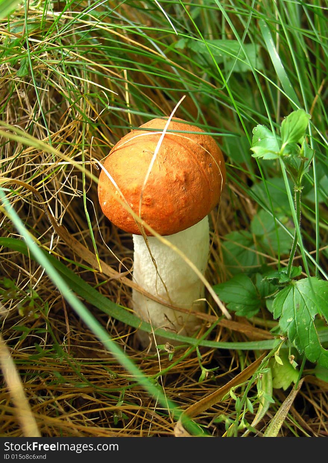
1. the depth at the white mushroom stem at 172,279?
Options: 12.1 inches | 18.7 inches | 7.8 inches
12.1 inches
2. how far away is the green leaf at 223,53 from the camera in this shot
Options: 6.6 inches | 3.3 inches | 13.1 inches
13.1 inches
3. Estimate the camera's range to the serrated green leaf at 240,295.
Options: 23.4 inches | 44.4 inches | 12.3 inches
12.3 inches
